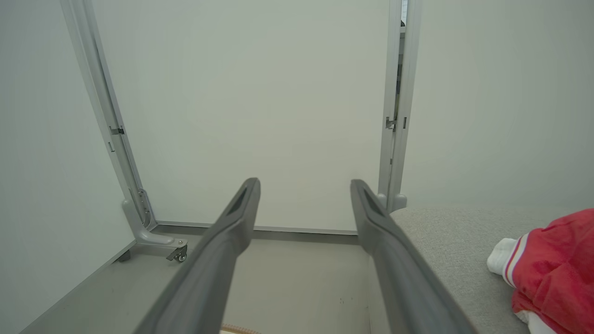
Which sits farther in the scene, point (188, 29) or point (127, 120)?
point (127, 120)

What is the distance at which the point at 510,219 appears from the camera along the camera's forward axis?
16.00 inches

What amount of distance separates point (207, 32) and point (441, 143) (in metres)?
0.81

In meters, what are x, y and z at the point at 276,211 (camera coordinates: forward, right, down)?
(0.890, -0.077, 0.181)

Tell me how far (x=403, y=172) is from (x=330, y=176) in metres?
0.24

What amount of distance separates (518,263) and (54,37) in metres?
1.10

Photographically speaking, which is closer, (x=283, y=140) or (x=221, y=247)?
(x=221, y=247)

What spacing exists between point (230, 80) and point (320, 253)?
2.303 feet

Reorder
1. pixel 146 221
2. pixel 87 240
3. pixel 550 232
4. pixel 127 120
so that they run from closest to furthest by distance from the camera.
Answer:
pixel 550 232, pixel 87 240, pixel 127 120, pixel 146 221

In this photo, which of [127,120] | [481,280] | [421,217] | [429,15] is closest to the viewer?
[481,280]

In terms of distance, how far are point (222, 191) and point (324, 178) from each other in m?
0.41

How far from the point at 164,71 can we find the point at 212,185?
0.44 metres

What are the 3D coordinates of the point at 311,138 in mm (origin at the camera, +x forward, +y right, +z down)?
(771, 51, -91)

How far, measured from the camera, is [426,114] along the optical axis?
685 mm

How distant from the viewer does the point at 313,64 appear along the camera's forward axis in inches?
27.13

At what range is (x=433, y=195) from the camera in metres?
0.77

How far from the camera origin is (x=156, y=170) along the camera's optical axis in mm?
917

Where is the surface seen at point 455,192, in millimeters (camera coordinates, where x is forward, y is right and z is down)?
(749, 529, 90)

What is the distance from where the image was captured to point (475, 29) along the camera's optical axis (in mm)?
591

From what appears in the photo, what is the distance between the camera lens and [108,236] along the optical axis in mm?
773

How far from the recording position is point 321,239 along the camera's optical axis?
0.95 m

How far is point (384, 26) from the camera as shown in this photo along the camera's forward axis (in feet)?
2.06
